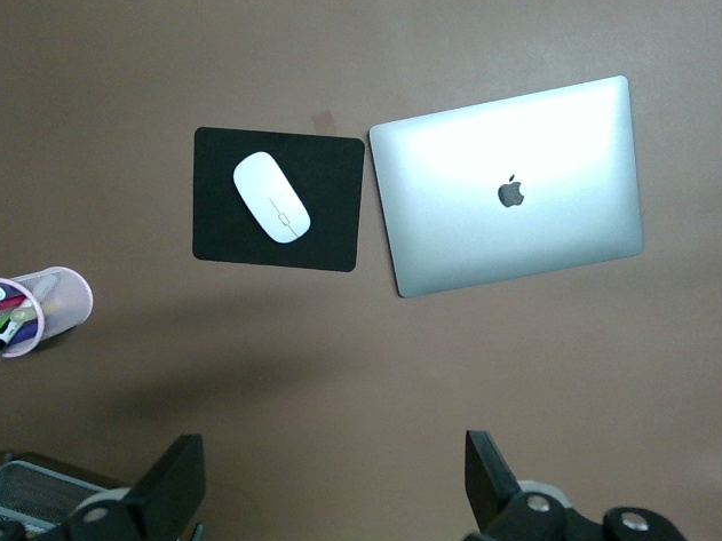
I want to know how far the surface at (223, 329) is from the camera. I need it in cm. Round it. 58
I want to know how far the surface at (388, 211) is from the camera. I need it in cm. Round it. 54
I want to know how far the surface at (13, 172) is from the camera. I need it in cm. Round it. 55
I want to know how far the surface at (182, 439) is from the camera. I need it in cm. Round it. 15
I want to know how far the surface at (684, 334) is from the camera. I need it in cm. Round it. 55
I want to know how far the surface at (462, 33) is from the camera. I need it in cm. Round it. 51
